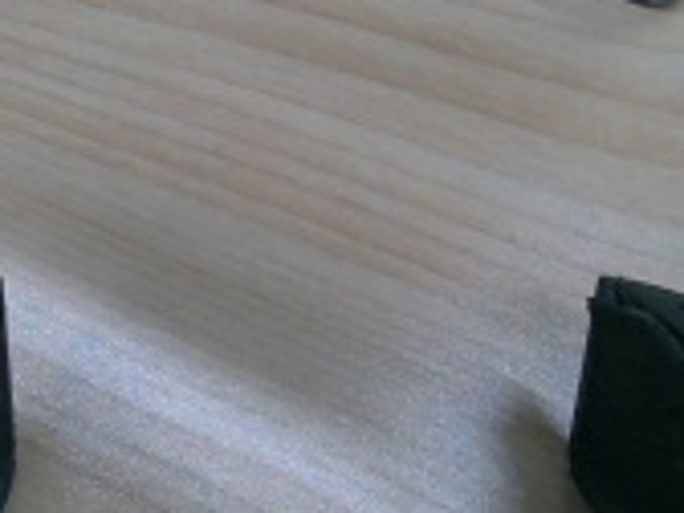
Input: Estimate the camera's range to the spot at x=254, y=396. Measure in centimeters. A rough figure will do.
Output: 11 centimeters.
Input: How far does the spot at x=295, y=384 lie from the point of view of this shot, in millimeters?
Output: 110 millimeters.
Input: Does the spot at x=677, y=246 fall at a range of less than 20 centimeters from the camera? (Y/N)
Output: Y.
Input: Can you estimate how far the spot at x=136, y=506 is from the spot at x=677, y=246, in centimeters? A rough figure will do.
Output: 8 centimeters.
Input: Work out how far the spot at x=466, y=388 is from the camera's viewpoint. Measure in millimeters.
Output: 113 millimeters.
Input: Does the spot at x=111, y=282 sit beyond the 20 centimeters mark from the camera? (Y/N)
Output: N.
